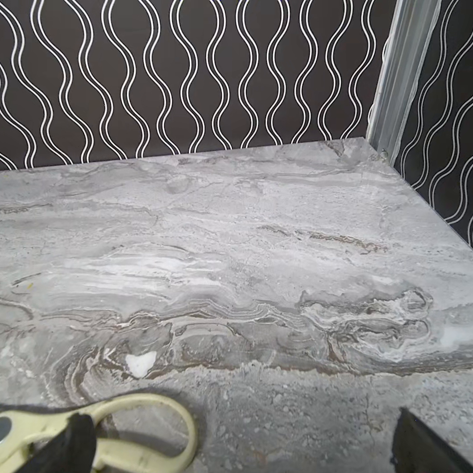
[request] Does aligning the hand with the scissors involve moving right?
[reply] No
[request] How far should I advance the hand so its fingertips are level with the scissors? Answer in a sentence.
[reply] I'd say 0.052 m.
